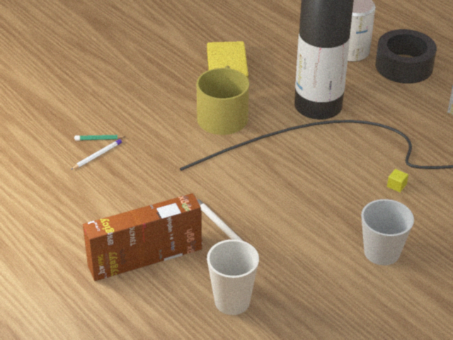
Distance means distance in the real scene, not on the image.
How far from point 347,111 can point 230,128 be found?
22.3 centimetres

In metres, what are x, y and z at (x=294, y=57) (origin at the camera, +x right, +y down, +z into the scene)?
(0.130, -0.216, 1.960)

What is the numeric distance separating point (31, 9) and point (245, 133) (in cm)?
58.3

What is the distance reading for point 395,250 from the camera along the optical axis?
1531 mm

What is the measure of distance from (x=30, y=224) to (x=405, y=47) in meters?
0.807

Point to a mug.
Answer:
(222, 110)

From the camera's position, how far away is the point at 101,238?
1.475m

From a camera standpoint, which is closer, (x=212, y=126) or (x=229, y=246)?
(x=229, y=246)

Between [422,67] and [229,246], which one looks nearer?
[229,246]

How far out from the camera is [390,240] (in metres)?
1.507

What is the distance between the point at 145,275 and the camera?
153.8 cm

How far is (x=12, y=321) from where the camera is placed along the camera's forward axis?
147.0cm

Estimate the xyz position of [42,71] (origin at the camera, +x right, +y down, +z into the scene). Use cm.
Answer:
(-34.9, -18.7, 192.2)

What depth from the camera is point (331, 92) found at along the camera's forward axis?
178.3cm

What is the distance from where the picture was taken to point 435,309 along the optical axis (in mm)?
1493

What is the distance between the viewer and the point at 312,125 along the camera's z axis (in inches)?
70.98

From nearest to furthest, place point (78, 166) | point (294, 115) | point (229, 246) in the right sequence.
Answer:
point (229, 246)
point (78, 166)
point (294, 115)

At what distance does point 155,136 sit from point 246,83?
0.185 meters
